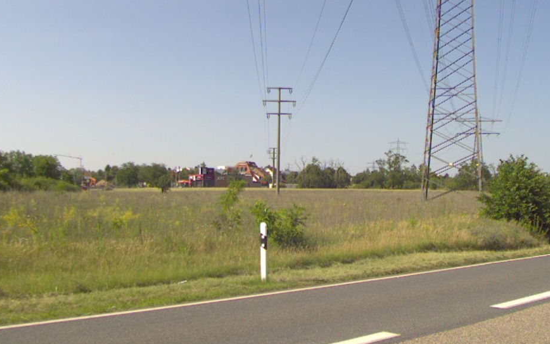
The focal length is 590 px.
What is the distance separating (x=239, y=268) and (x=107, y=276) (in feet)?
10.0

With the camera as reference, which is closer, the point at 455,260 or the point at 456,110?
the point at 455,260

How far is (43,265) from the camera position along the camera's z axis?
1241 centimetres

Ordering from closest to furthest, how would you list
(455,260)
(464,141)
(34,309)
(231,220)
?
(34,309) < (455,260) < (231,220) < (464,141)

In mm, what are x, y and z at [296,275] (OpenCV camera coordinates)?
(471, 2128, 12523)

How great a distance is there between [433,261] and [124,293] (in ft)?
26.5

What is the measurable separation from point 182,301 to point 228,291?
1044 millimetres

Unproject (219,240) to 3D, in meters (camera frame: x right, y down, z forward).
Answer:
(-1.58, 1.90, 16.93)

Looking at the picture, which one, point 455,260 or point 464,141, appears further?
point 464,141

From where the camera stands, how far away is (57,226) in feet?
71.7

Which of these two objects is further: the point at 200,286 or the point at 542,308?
the point at 200,286

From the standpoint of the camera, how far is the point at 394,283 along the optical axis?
1132 cm

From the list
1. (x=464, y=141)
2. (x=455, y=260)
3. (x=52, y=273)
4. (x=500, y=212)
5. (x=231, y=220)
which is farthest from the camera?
(x=464, y=141)

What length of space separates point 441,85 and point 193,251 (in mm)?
53723

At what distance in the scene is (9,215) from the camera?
73.8 feet

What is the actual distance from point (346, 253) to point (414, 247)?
3262 mm

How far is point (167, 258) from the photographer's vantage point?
45.3 feet

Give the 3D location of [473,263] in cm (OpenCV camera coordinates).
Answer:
(526, 232, 1539)

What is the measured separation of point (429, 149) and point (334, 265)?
2048 inches

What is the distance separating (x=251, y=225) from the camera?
19922 mm

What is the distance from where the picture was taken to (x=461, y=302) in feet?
29.2

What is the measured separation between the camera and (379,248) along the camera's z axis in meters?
16.5

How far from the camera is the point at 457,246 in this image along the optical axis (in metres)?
19.4
